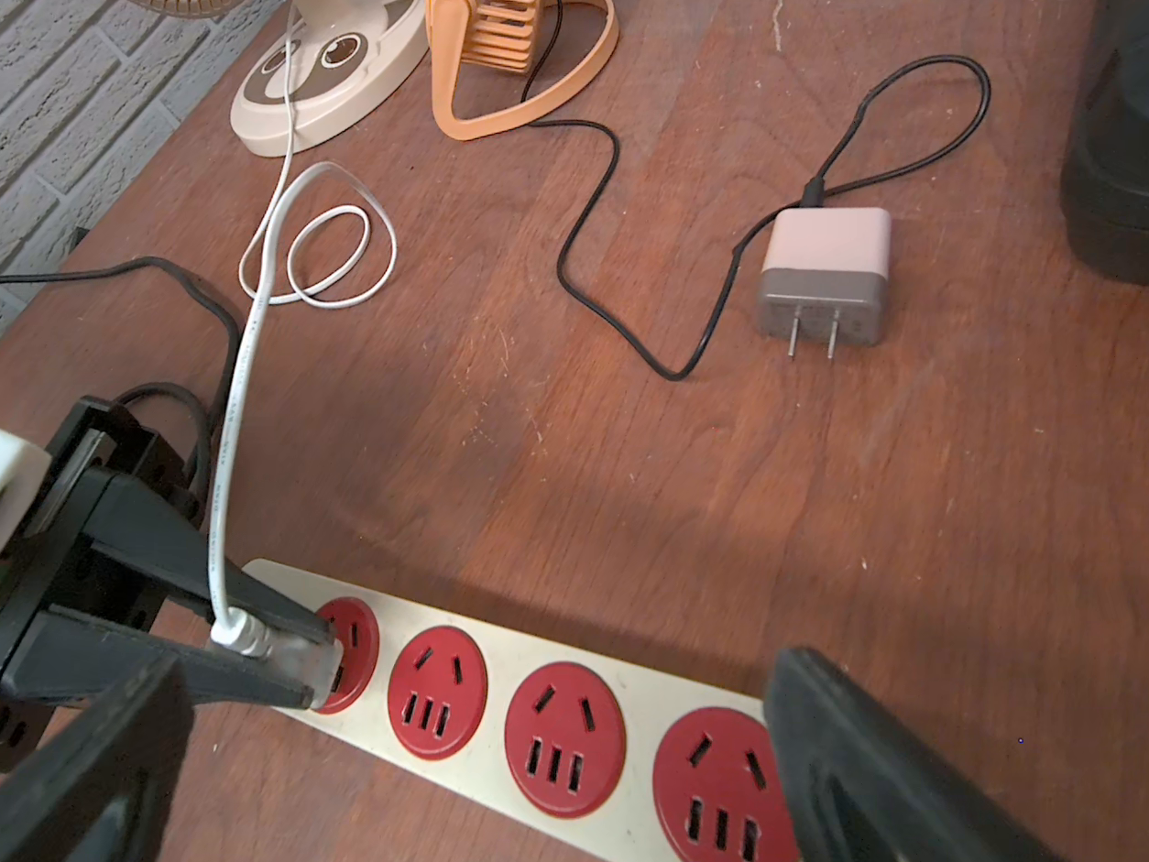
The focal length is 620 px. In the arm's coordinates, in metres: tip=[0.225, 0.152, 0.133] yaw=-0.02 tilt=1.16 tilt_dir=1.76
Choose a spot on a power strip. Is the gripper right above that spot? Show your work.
Power strip: pixel (617, 834)
Going straight down, the gripper lands at: (642, 758)
Error right in the picture: about -0.009 m
Error up in the picture: about -0.015 m
Picture right, in the arm's axes = (cos(yaw), sin(yaw)) = (cos(-0.02), sin(-0.02)) = (1.000, -0.020)
Picture up, in the arm's axes = (-sin(yaw), cos(yaw)) = (0.020, 1.000)
Move = error right * picture right + error up * picture up = -0.009 * (1.000, -0.020) + (-0.015) * (0.020, 1.000) = (-0.009, -0.015) m
Goal = tip + move = (0.225, 0.152) + (-0.009, -0.015) = (0.216, 0.137) m
Distance to move = sqrt((-0.009)^2 + (-0.015)^2) = 0.017 m
Lined up (within 0.02 m)? 0.017 < 0.02, so yes
